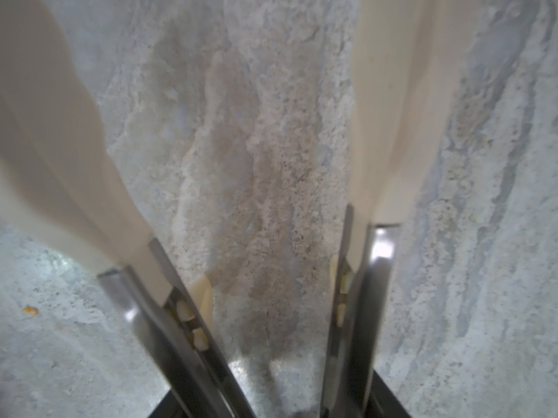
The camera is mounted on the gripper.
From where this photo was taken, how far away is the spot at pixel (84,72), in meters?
approximately 0.087 meters
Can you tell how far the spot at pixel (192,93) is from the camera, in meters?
approximately 0.088 meters
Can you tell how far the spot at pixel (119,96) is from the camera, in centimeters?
approximately 8.8 centimeters
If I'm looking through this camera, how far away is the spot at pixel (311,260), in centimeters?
approximately 9.3 centimeters
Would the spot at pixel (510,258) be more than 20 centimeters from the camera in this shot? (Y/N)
N
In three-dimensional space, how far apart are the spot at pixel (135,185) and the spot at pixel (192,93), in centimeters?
approximately 3.8 centimeters
